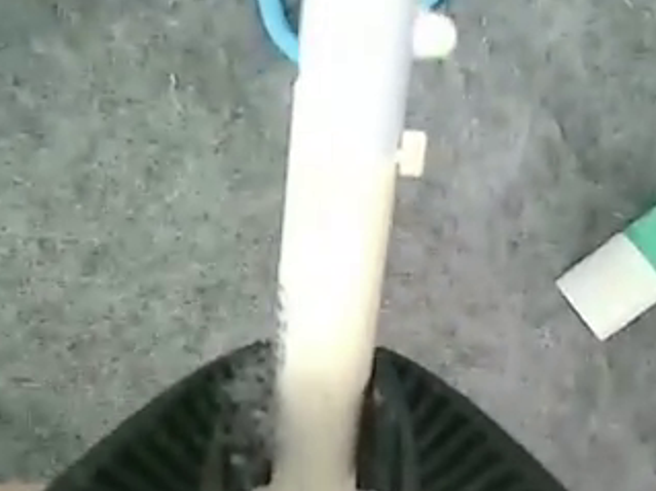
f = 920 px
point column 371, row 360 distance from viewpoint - 12.5 cm
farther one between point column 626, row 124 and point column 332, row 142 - point column 626, row 124
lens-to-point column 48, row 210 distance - 23.7 cm
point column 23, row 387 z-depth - 25.1 cm
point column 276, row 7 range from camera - 22.0 cm
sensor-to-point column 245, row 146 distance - 23.4 cm
